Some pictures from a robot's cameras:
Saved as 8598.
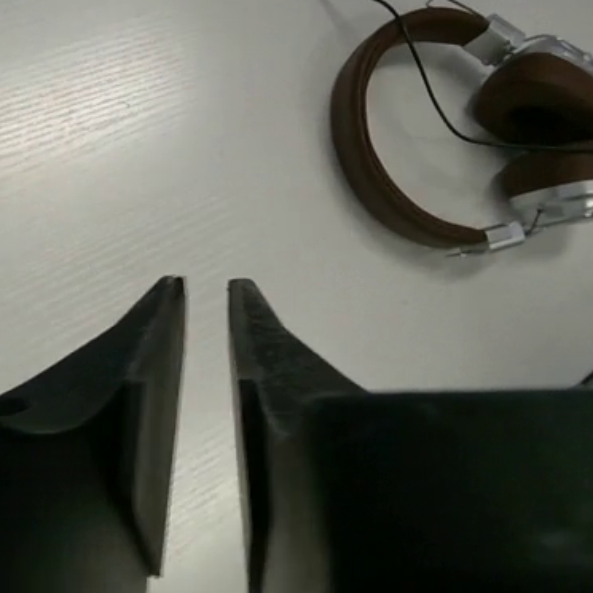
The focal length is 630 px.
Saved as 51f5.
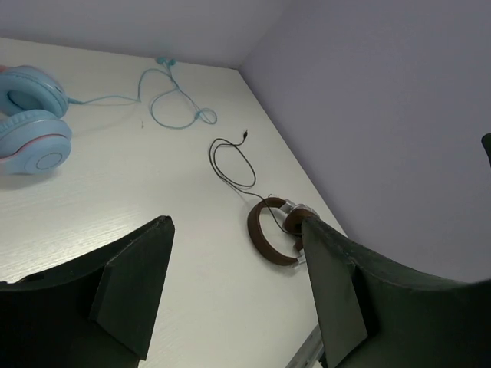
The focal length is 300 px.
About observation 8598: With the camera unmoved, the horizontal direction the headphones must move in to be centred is left.
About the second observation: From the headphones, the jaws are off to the right as seen in the photo.
